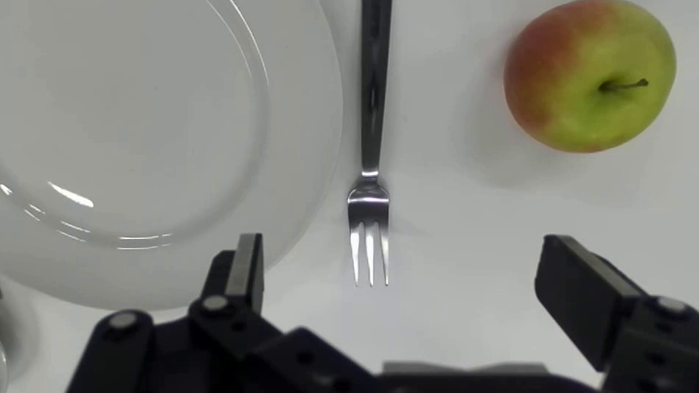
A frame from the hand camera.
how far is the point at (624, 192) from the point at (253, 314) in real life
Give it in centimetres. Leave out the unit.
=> 28.2
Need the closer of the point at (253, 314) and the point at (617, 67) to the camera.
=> point at (253, 314)
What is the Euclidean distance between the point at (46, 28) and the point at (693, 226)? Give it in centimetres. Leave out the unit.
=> 39.5
